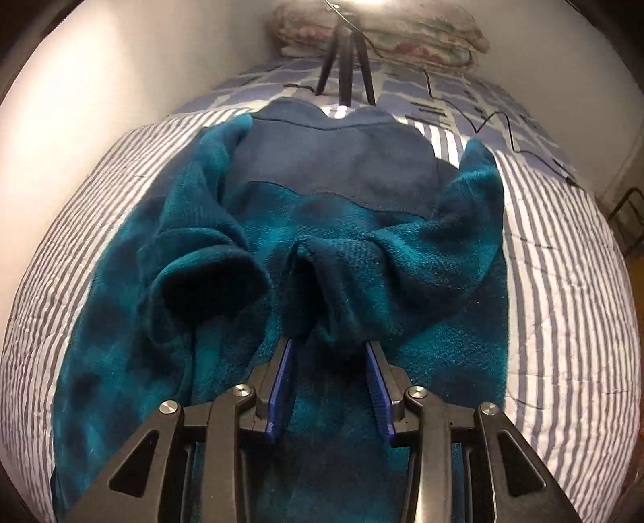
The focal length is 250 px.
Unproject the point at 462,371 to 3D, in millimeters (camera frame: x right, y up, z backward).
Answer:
(70, -47, -103)

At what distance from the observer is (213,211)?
132 mm

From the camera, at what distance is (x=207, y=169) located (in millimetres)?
147

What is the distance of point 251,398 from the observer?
2.83 inches

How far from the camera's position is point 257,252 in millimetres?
148

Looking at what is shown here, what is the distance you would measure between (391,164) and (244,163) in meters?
0.127

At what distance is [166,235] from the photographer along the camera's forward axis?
4.42 inches

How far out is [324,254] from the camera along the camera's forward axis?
107 mm

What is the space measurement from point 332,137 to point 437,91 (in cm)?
45.4

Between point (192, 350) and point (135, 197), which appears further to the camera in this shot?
point (135, 197)

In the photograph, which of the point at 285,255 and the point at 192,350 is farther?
the point at 285,255

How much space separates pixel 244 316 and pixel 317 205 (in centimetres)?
9.7

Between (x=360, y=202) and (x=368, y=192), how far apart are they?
0.041 ft

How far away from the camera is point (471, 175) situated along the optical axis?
12.8 centimetres

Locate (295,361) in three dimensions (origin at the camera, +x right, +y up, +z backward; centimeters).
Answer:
(-1.2, -3.9, -11.0)

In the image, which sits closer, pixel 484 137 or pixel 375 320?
pixel 375 320

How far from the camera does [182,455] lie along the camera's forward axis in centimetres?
5.2

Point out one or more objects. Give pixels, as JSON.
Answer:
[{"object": "small tripod", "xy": [345, 52]}]
